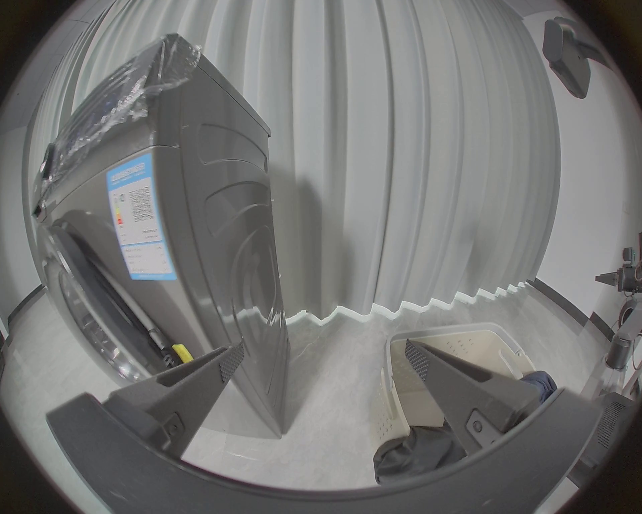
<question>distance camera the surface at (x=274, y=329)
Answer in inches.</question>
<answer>Close to 18.0 inches.</answer>
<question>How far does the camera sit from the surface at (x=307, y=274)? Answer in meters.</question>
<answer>About 0.804 meters from the camera.</answer>
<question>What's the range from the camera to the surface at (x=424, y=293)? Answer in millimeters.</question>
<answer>About 896 millimeters.</answer>
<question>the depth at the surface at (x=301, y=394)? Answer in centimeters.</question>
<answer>That's 53.4 centimeters.</answer>
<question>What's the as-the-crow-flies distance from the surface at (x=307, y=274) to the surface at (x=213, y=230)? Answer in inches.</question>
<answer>They're about 25.0 inches apart.</answer>
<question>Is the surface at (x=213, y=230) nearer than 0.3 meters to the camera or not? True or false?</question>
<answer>true</answer>
